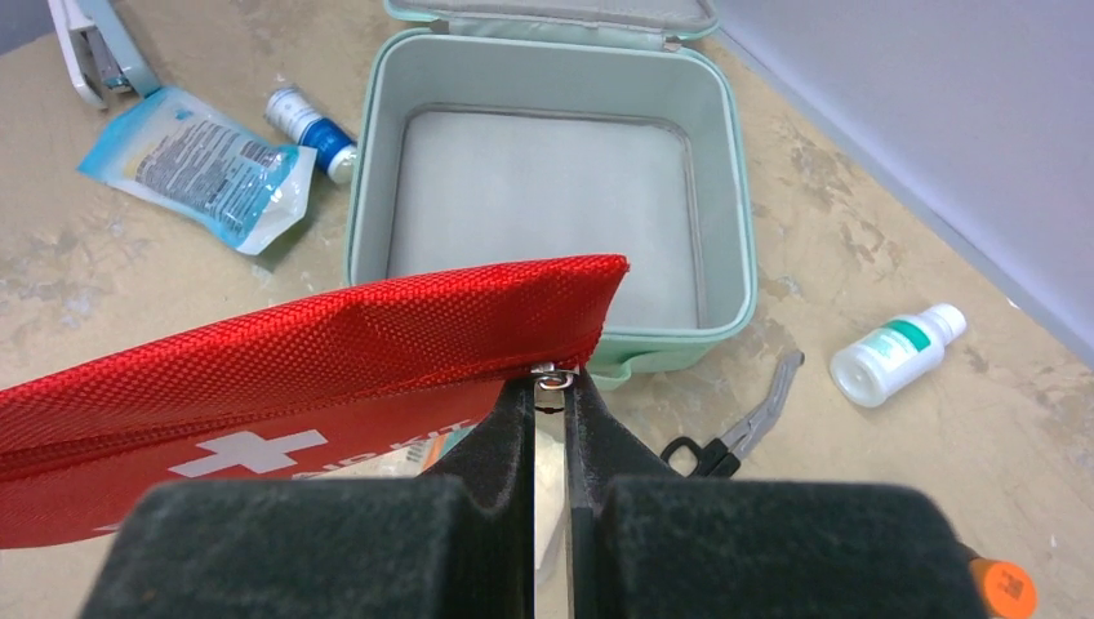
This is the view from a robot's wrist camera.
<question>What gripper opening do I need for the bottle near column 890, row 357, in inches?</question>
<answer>1.6 in.</answer>
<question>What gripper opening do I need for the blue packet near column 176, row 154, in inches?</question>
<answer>3.2 in.</answer>
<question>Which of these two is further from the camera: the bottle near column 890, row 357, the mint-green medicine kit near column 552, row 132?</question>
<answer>The mint-green medicine kit.</answer>
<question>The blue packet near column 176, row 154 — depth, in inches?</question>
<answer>16.3 in.</answer>
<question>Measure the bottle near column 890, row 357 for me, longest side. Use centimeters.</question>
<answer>10.6 cm.</answer>
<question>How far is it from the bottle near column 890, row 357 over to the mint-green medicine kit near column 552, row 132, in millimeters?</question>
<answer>306 mm.</answer>
